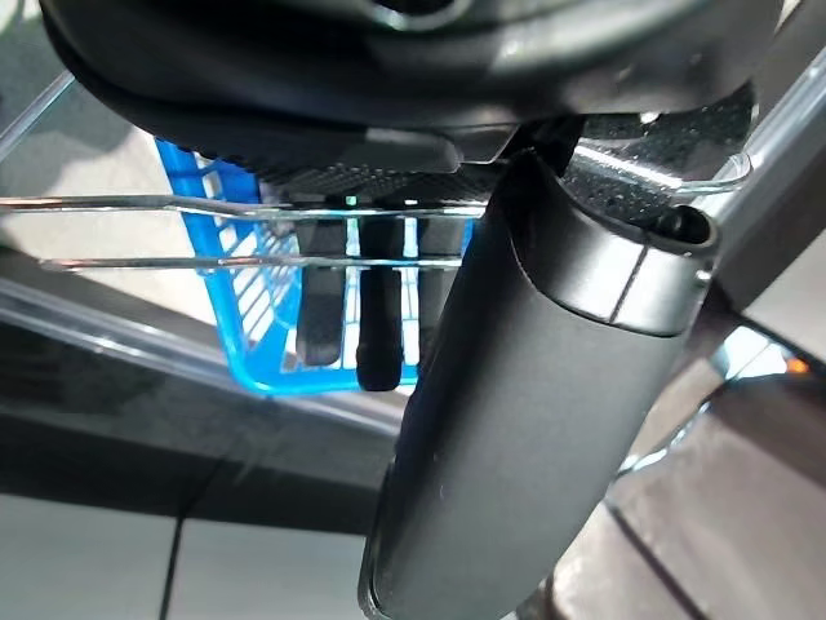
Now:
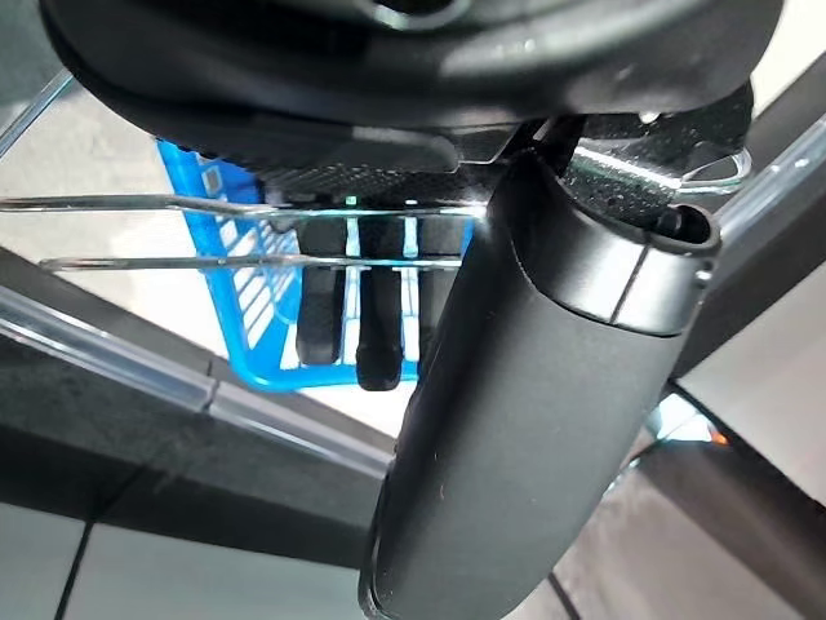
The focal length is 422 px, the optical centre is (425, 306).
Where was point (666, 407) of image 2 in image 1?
[733, 343]
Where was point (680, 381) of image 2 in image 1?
[746, 312]
